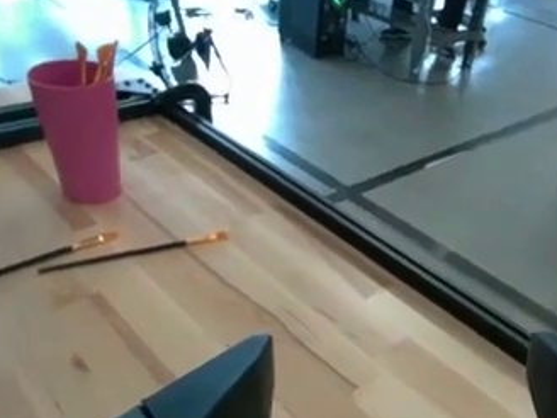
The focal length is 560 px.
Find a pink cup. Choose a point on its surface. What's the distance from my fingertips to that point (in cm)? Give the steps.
Where the fingertips would meet: at (416, 361), depth ≈ 10.9 cm
Pink cup: at (77, 107), depth ≈ 51.1 cm
Ahead = object depth − fingertip depth = 51.1 − 10.9 = 40.2 cm
Right of the fingertips ≈ -27.6 cm
Down from the fingertips ≈ -16.6 cm
Distance = √(ahead² + right² + down²) = √(40.2² + (-27.6)² + (-16.6)²) = 51.5 cm
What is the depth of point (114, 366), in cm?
42.0
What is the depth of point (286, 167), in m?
2.395
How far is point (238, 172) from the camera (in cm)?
66.6
